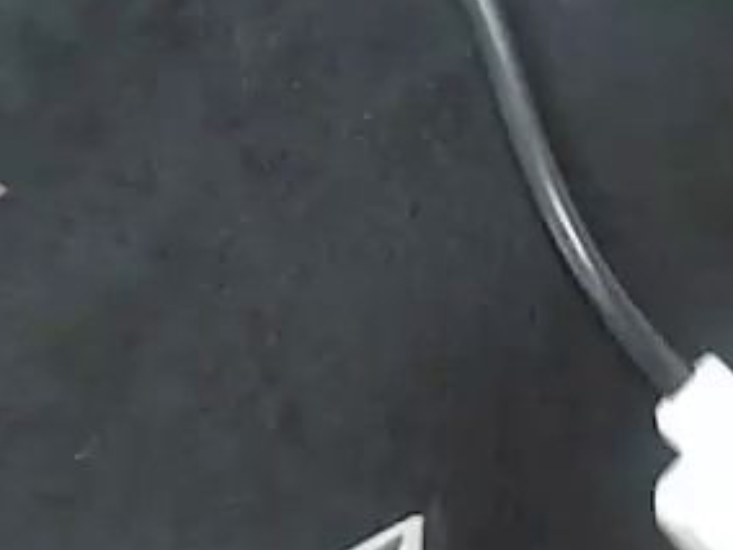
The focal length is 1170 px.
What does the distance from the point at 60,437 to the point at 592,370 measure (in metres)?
0.07

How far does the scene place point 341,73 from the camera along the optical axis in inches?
6.69

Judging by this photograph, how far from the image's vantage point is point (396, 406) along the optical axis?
0.16m

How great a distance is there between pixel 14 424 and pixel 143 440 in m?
0.02

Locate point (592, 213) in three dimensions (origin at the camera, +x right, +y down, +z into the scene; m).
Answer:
(0.033, -0.009, 0.170)

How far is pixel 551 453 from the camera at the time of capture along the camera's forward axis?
0.538ft

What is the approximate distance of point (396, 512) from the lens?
161mm

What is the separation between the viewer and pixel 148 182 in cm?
16.5

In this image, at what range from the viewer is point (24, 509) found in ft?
0.52

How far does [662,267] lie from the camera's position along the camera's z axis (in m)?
0.17

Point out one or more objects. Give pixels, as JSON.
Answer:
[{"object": "black cord", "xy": [530, 158]}]

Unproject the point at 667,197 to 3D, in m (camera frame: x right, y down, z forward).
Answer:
(0.044, -0.012, 0.171)

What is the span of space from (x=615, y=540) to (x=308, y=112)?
2.94 inches

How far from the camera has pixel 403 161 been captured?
16.9 cm

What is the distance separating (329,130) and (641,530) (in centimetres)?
7.2
